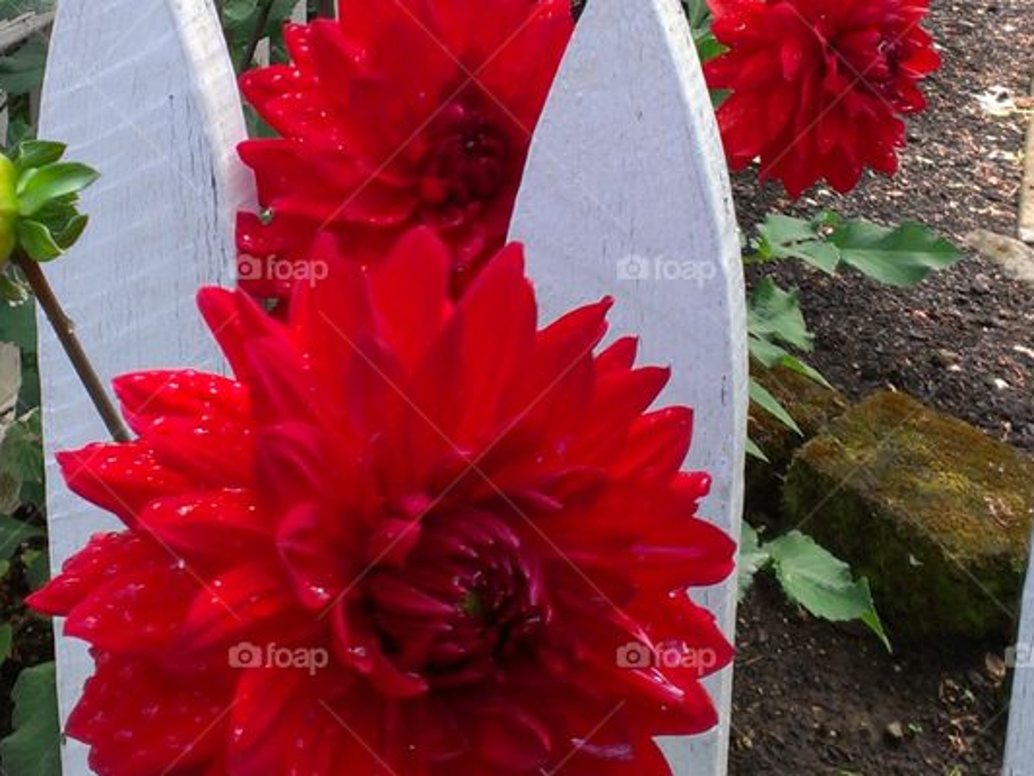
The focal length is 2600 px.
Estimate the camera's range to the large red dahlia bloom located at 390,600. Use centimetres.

69.4 centimeters.

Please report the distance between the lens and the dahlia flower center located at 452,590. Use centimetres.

69.3 centimeters.

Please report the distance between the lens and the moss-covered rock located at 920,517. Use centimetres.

182.4 centimeters.

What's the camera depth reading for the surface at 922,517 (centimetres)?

182.6 centimeters.

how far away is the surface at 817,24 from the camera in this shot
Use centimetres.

103.6 centimeters.

